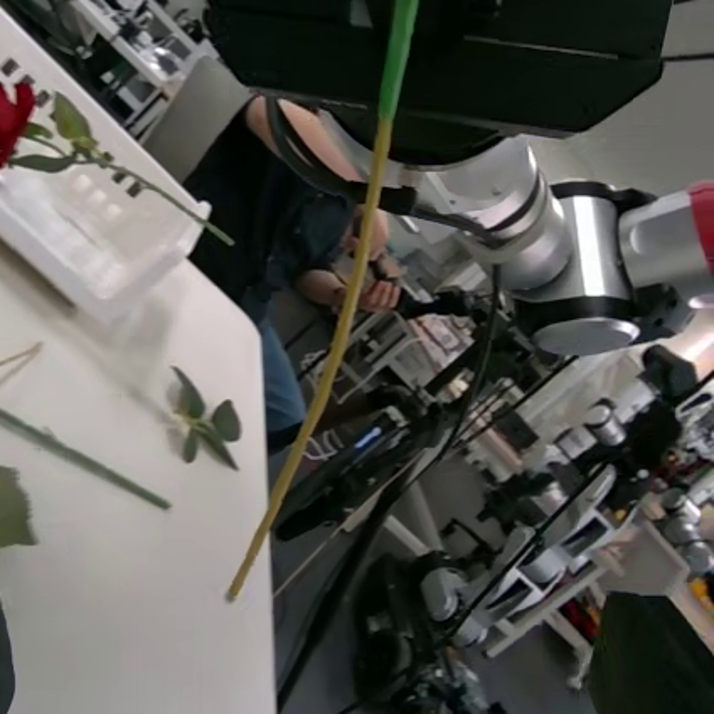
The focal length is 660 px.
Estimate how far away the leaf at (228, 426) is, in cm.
71.4
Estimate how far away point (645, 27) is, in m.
0.150
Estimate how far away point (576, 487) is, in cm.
218.1
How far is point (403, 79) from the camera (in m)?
0.166
